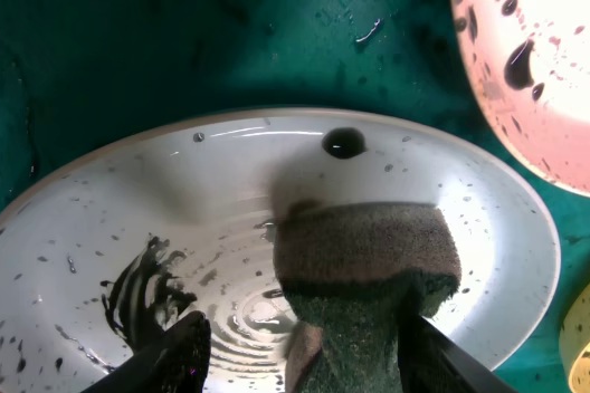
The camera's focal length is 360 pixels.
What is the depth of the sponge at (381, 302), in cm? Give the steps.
True size ≈ 3.9 cm
Edge pixels: (287, 302), (441, 302)
Size in the image = 441 − 287 = 154 px
Depth = focal length × true size / size in the image = 360 × 3.9 / 154 = 9.1 cm
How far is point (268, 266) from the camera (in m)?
0.121
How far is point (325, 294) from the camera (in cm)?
8.8
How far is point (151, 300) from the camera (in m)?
0.124
